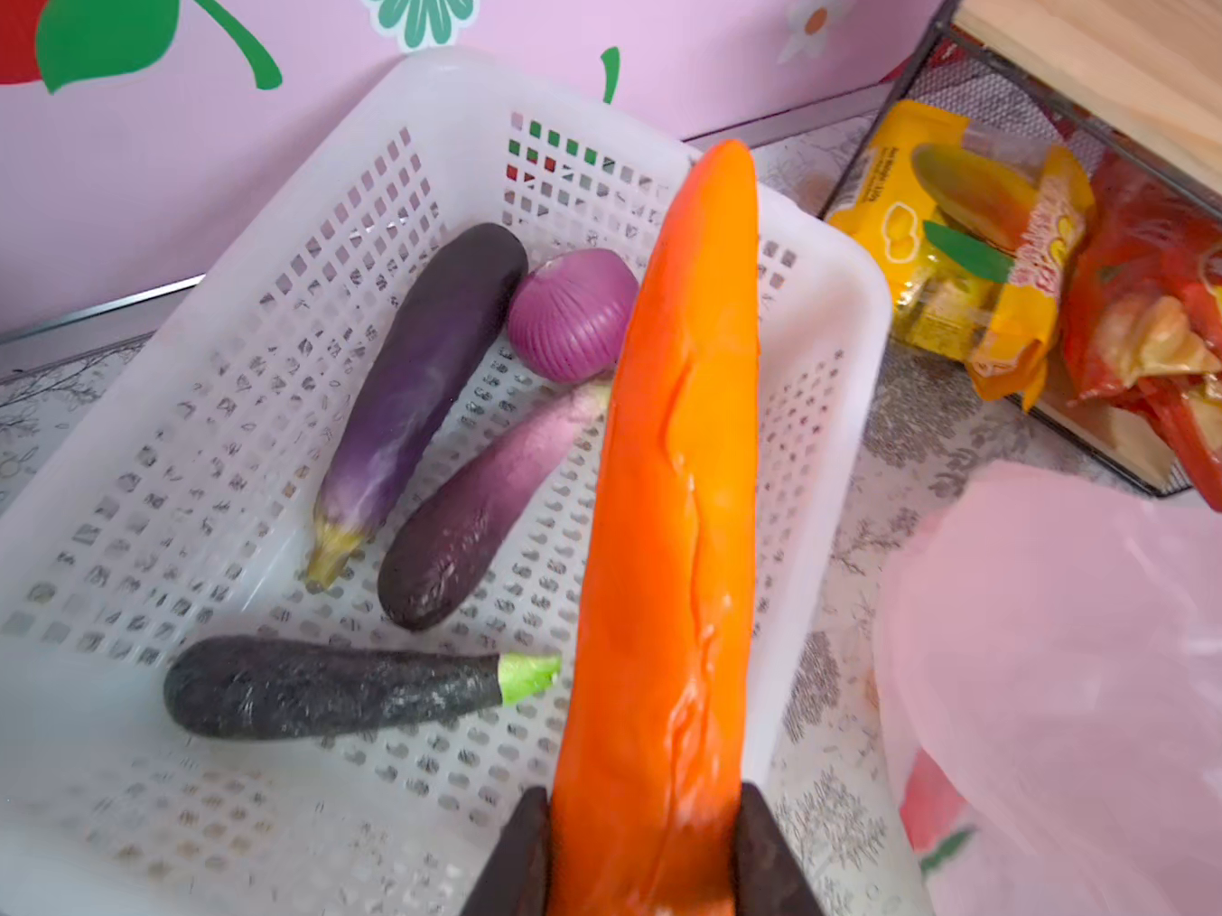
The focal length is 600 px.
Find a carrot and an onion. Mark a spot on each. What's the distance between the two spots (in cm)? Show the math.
Carrot: pixel (647, 783), depth ≈ 6.9 cm
Onion: pixel (569, 316), depth ≈ 30.2 cm
Difference in the image plane ≈ 11.0 cm
Depth difference = 30.2 − 6.9 = 23.3 cm
Total distance = √(difference in the image plane² + depth difference²) = √(11.0² + 23.3²) = 25.8 cm
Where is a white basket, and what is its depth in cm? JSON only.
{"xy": [208, 862], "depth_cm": 20.2}
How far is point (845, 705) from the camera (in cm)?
33.1
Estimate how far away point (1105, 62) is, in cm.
28.3
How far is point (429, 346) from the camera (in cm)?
29.8
